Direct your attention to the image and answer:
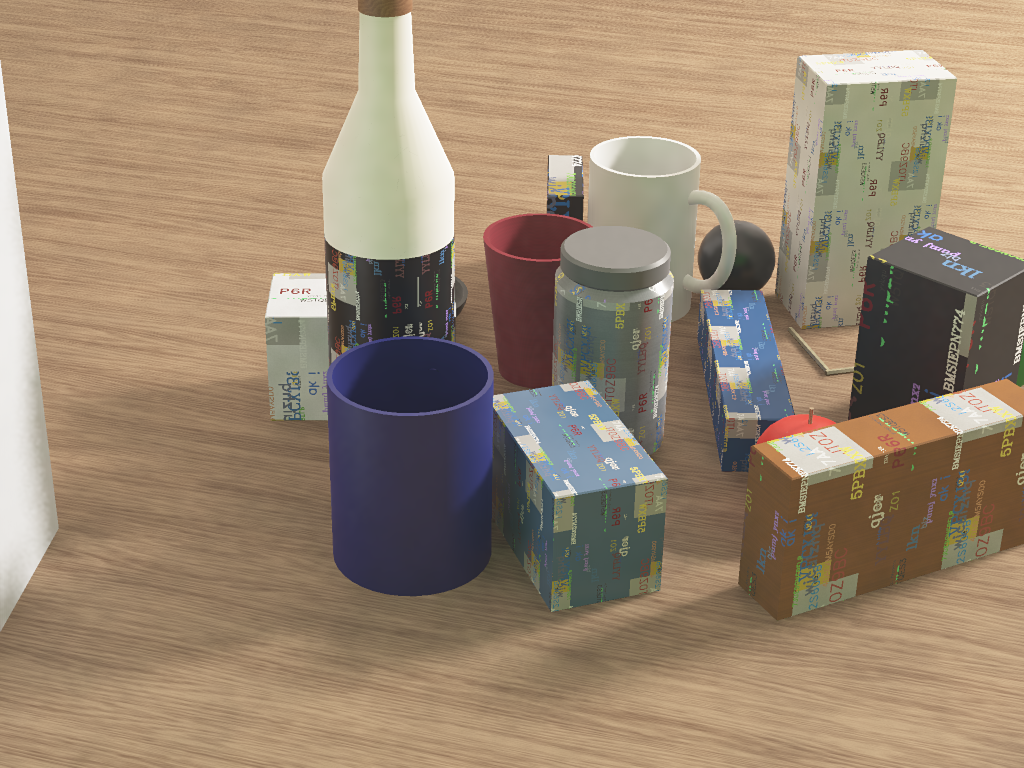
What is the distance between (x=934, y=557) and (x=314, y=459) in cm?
37.9

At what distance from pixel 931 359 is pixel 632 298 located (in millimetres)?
194

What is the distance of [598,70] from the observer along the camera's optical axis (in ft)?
5.823

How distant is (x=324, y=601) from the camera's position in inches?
39.02

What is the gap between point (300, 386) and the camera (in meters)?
1.151

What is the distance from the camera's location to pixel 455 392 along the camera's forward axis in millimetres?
1027

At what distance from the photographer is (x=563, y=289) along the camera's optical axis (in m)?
1.075

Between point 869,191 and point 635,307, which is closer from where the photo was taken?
point 635,307

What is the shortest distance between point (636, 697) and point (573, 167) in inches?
20.24

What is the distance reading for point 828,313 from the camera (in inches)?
50.63

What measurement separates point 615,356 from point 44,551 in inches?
13.74

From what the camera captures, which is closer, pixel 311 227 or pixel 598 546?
pixel 598 546

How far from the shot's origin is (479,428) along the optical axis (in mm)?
969

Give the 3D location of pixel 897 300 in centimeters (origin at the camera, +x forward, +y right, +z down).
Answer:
(110.7, 23.6, -5.1)

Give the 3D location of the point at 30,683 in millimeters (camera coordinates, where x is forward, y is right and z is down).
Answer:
(925, -246, 153)

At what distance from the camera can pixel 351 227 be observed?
1022mm

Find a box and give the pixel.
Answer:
(936, 321)

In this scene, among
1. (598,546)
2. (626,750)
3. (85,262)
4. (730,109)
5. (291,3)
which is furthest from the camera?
(291,3)
